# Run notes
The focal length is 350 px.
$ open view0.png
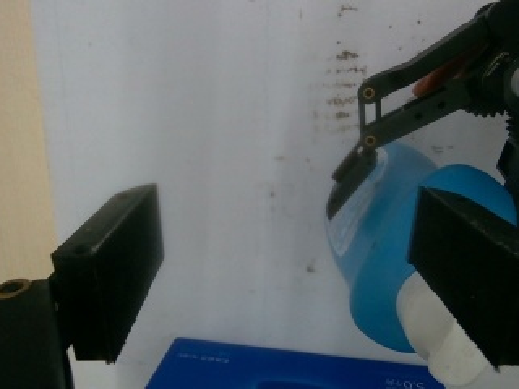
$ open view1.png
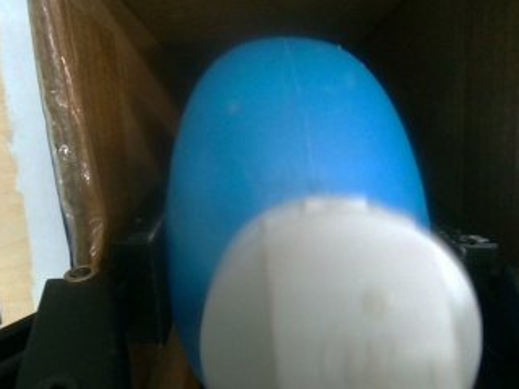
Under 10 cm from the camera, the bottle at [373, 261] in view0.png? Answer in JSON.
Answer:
{"value": false}
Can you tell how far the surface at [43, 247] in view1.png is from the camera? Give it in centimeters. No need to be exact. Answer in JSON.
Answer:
{"value_cm": 24}
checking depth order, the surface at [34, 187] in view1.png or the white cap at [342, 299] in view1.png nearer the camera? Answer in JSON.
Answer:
{"value": "white cap at [342, 299] in view1.png"}
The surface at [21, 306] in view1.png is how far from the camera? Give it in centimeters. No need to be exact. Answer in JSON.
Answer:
{"value_cm": 25}
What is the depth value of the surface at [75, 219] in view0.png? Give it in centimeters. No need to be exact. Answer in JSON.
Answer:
{"value_cm": 33}
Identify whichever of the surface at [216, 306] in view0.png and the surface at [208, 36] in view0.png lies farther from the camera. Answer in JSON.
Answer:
{"value": "surface at [216, 306] in view0.png"}
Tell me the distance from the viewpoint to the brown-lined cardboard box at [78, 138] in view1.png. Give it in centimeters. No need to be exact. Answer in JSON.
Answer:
{"value_cm": 7}
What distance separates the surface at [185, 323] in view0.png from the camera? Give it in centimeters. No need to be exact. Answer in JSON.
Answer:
{"value_cm": 34}
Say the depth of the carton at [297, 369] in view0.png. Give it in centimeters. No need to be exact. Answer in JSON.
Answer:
{"value_cm": 31}
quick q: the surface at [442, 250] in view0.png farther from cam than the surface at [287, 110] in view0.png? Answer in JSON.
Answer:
{"value": false}
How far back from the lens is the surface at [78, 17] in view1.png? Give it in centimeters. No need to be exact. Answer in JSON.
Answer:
{"value_cm": 7}
